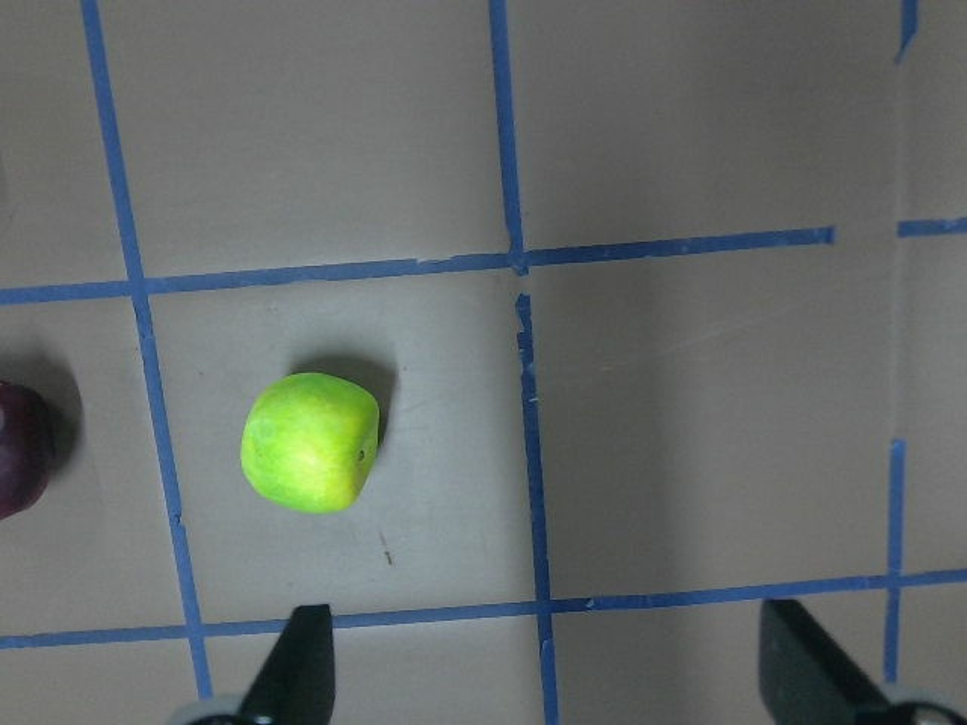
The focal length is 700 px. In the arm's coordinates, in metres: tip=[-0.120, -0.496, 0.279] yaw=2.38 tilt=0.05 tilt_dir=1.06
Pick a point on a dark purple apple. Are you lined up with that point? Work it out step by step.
Dark purple apple: at (24, 416)
Spot straight below the gripper: (504, 381)
Offset right in the image ≈ -0.288 m
Offset up in the image ≈ -0.008 m
Image right, in the arm's axes = (cos(yaw), sin(yaw)) = (cos(2.38), sin(2.38)) = (-0.724, 0.690)
Image up, in the arm's axes = (-sin(yaw), cos(yaw)) = (-0.690, -0.724)
Move = offset right × image right + offset up × image up = -0.288 × (-0.724, 0.690) + (-0.008) × (-0.690, -0.724) = (0.214, -0.193) m
Target = tip + move = (-0.120, -0.496) + (0.214, -0.193) = (0.094, -0.689) m
Distance to move = √(0.214² + (-0.193)²) = 0.288 m
Lined up (within 0.02 m)? 0.288 ≥ 0.02, so no
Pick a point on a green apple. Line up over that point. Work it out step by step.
Green apple: at (313, 422)
Spot straight below the gripper: (504, 381)
Offset right in the image ≈ -0.107 m
Offset up in the image ≈ -0.008 m
Image right, in the arm's axes = (cos(yaw), sin(yaw)) = (cos(2.38), sin(2.38)) = (-0.724, 0.690)
Image up, in the arm's axes = (-sin(yaw), cos(yaw)) = (-0.690, -0.724)
Move = offset right × image right + offset up × image up = -0.107 × (-0.724, 0.690) + (-0.008) × (-0.690, -0.724) = (0.083, -0.068) m
Target = tip + move = (-0.120, -0.496) + (0.083, -0.068) = (-0.037, -0.564) m
Distance to move = √(0.083² + (-0.068)²) = 0.107 m
Already lined up (within 0.02 m)? 0.107 ≥ 0.02, so no
